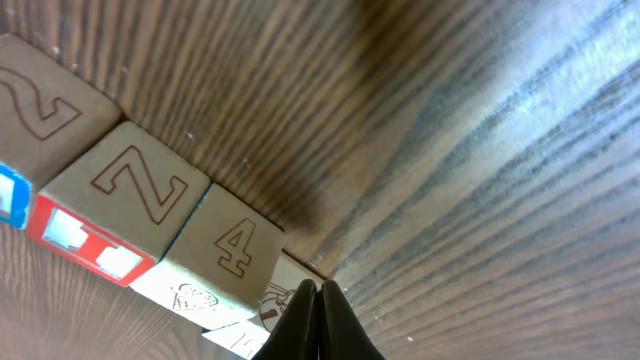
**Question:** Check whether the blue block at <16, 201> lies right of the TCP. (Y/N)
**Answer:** N

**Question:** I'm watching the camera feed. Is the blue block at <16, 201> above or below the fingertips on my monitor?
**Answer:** above

